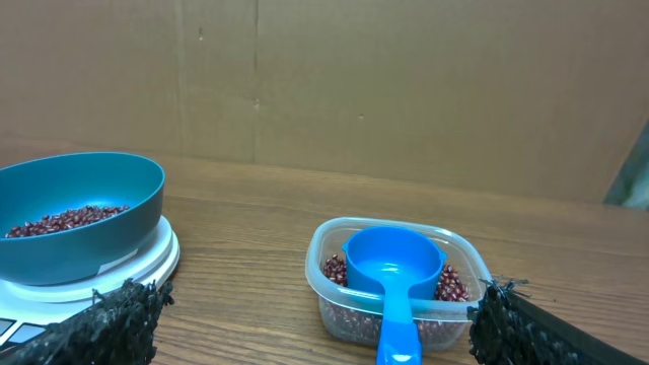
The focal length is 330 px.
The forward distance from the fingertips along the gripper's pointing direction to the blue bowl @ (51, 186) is 251mm.
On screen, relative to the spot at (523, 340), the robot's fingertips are higher.
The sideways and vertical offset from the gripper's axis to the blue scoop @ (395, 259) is 76mm to the right and 144mm down.
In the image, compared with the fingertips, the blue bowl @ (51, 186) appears higher.
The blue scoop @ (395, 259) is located 262mm from the end effector's fingertips.
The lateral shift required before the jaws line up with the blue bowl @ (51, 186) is 300mm to the left.
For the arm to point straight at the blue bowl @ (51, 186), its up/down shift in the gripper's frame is 83mm down.
